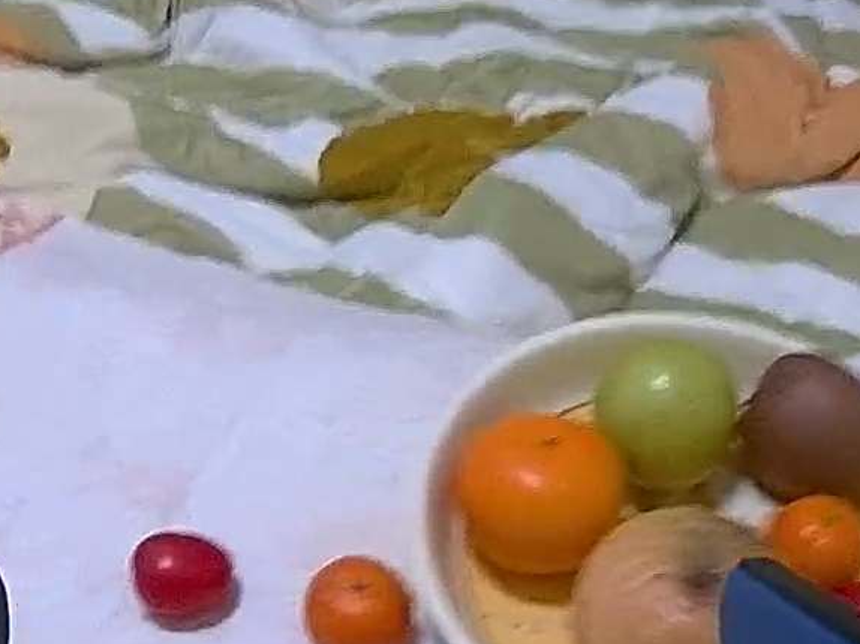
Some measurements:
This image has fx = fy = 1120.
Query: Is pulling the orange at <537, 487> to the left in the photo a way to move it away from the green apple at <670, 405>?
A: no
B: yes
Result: B
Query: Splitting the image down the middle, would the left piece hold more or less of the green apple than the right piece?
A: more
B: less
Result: B
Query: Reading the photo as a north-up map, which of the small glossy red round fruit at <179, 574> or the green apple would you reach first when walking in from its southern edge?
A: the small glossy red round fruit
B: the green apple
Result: A
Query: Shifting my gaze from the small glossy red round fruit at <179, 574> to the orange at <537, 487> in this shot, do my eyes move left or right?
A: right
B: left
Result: A
